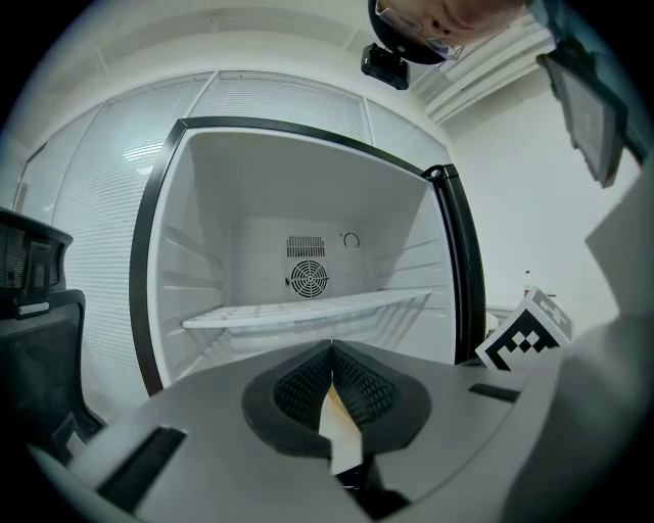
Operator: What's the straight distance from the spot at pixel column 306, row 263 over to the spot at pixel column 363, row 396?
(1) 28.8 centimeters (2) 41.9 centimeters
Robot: 1
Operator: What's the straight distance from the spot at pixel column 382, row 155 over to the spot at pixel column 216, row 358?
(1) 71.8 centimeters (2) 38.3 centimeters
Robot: 2
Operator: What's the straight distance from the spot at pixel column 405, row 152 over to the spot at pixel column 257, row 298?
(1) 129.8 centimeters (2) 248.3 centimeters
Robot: 1
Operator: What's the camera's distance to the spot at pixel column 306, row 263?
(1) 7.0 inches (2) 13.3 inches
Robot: 2
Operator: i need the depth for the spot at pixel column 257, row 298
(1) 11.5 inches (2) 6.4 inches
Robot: 1
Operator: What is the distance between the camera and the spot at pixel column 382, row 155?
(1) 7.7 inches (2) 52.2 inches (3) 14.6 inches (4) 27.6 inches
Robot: 1
